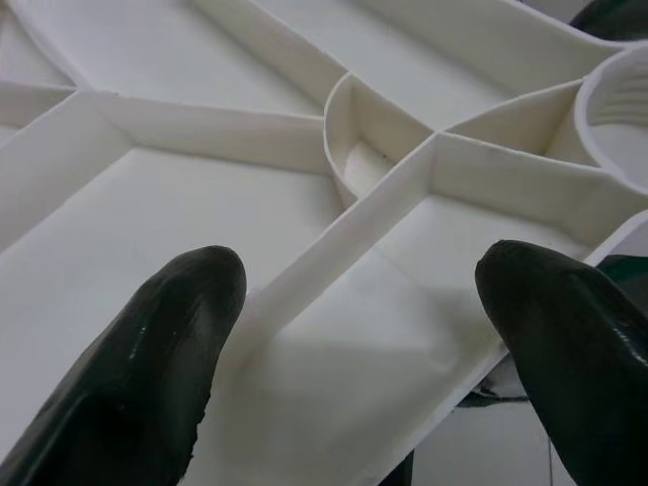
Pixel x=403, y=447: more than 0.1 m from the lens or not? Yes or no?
no
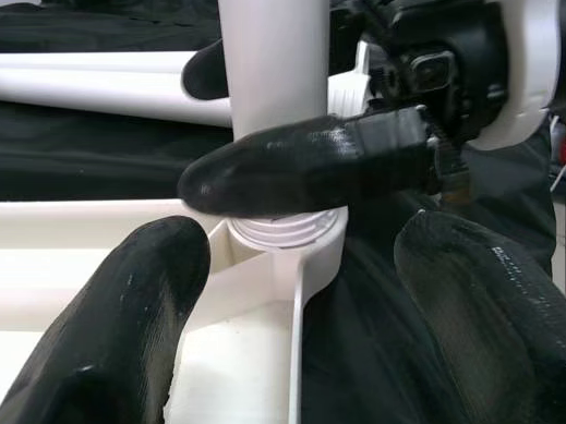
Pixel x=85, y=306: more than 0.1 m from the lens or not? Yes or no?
no
